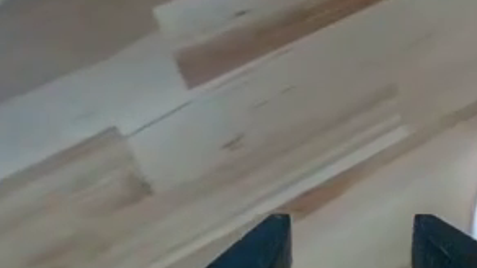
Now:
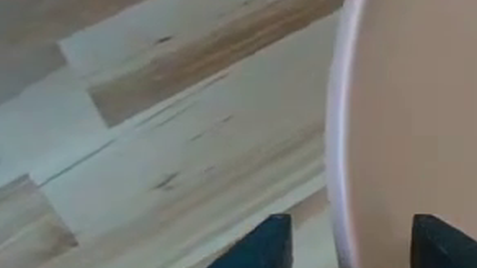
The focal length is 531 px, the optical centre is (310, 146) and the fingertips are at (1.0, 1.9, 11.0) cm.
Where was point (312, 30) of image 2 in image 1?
[374, 10]
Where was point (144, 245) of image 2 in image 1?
[209, 199]
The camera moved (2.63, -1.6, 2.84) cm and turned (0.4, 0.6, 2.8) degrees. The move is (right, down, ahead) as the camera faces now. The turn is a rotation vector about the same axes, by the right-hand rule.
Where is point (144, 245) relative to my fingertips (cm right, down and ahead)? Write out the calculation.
In image 1: (209, 199)
Lens distortion: small
With the camera's turn undone = (209, 199) rotated by (-0.4, -0.6, -2.8) degrees = (206, 208)
Disparity in x = 206 - 144 = 62 px
Pixels from centre = 206 - 310 = -104 px
Depth = (focal length · move right - pixels from centre · move ahead) / disparity = (531 · 2.63 - (-104) · 2.84) / 62 = (1396.53 - (-295.36)) / 62 = 1691.89 / 62 = 27.3 cm
Right of the camera = (x - centre x) · depth / focal length = (144 - 310) · 27.3 / 531 = -8.5 cm
Down from the camera = (y - centre y) · depth / focal length = (245 - 146) · 27.3 / 531 = 5.1 cm
Offset = (right, down, depth) - fingertips = (-8.5, 5.1, 27.3) - (1.0, 1.9, 11.0) = (-9.5, 3.2, 16.3) cm
Would the fingertips close on that exact spot? no
